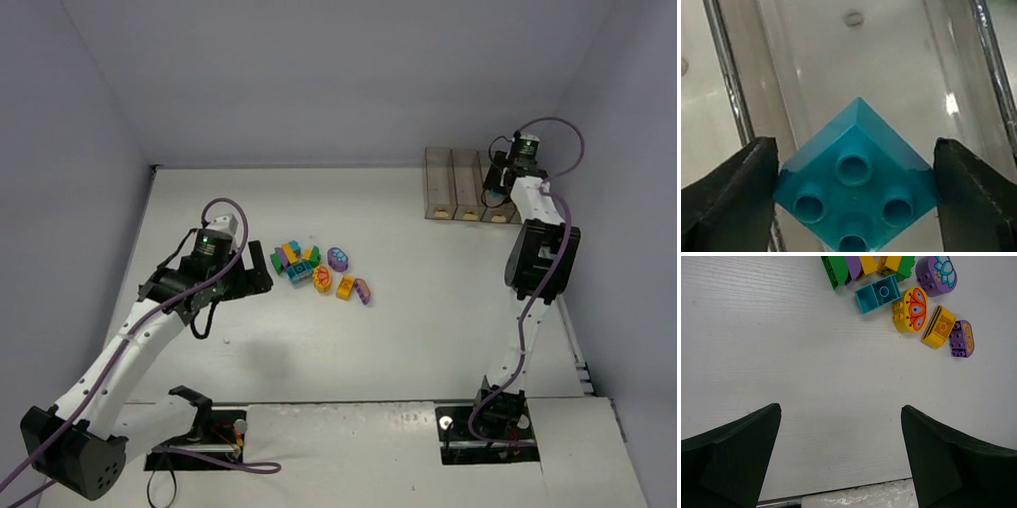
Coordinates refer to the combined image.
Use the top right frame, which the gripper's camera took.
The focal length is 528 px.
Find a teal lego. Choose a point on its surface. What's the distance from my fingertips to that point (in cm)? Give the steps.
Where the fingertips would meet: at (853, 149), depth ≈ 14.9 cm
Teal lego: at (856, 191), depth ≈ 13.7 cm
Ahead = object depth − fingertip depth = 13.7 − 14.9 = -1.2 cm
Right of the fingertips ≈ 0.1 cm
Down from the fingertips ≈ 0.9 cm
Distance = √(ahead² + right² + down²) = √((-1.2)² + 0.1² + 0.9²) = 1.5 cm
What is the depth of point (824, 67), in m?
0.223
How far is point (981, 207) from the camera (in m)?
0.092
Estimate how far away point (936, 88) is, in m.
0.219
